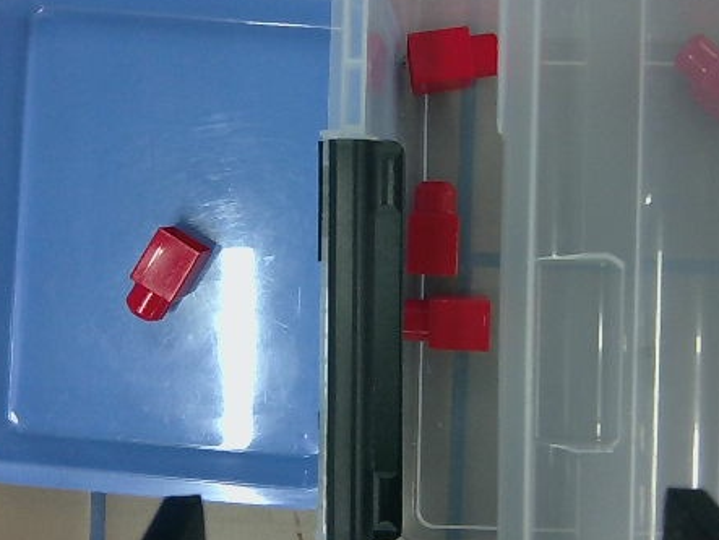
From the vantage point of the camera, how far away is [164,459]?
0.499m

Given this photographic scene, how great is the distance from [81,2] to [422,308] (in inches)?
11.45

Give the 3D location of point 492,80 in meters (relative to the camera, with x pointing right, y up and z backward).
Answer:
(0.085, 0.121, -0.475)

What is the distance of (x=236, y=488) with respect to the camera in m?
0.482

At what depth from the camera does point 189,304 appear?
500 millimetres

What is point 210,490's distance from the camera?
1.586 ft

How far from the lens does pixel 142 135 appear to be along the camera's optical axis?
19.37 inches

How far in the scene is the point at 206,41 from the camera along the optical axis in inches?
19.04

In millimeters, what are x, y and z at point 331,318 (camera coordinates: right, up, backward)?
(-12, -20, -318)

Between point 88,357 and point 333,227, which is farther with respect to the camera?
point 88,357

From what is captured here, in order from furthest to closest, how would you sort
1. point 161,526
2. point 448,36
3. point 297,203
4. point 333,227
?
1. point 297,203
2. point 448,36
3. point 333,227
4. point 161,526

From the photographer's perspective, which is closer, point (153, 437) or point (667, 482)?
point (667, 482)

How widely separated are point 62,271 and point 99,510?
0.532ft

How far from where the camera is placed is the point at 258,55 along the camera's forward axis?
1.586ft

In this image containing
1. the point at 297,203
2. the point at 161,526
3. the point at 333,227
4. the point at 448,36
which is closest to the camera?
the point at 161,526

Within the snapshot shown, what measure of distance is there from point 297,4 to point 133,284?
0.689ft

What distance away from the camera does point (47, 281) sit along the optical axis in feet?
1.651

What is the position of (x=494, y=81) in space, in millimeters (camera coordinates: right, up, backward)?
(86, 120, -475)

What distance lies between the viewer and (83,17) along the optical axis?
0.486 m

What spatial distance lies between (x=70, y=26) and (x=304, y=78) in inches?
6.16

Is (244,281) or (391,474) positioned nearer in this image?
(391,474)

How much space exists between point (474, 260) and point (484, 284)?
17mm
